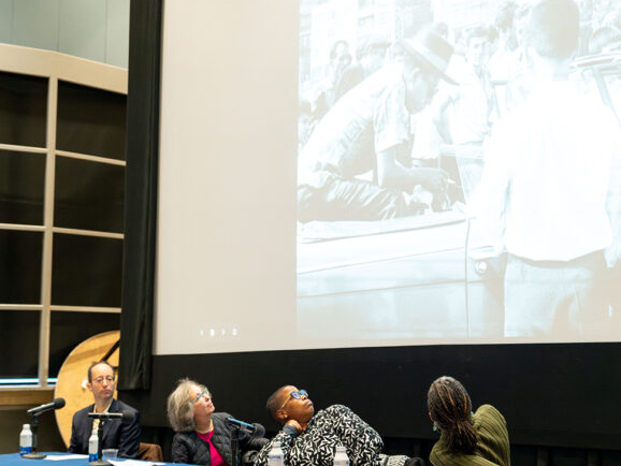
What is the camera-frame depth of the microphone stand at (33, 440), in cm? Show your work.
Edge pixels: (31, 416), (40, 459)
Actual size parallel to the image plane ≈ 24.7 cm
Apparent size = √((40 - 31)² + (459 - 416)²) = 44 px
Focal length ≈ 810 px
Depth = focal length · actual size / apparent size = 810 · 24.7 / 44 = 454.7 cm
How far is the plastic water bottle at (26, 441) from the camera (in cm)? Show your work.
Edge pixels: (26, 423), (25, 454)
Actual size parallel to the image plane ≈ 18.4 cm
Apparent size = √((26 - 25)² + (454 - 423)²) = 31 px
Depth = focal length · actual size / apparent size = 810 · 18.4 / 31 = 480.8 cm
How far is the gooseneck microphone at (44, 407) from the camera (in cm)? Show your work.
Edge pixels: (26, 413), (65, 401)
Actual size parallel to the image plane ≈ 22.9 cm
Apparent size = √((65 - 26)² + (413 - 401)²) = 41 px
Depth = focal length · actual size / apparent size = 810 · 22.9 / 41 = 452.4 cm
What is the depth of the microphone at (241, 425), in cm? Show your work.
Edge pixels: (227, 419), (255, 429)
Actual size parallel to the image plane ≈ 13.1 cm
Apparent size = √((255 - 227)² + (429 - 419)²) = 30 px
Depth = focal length · actual size / apparent size = 810 · 13.1 / 30 = 353.7 cm
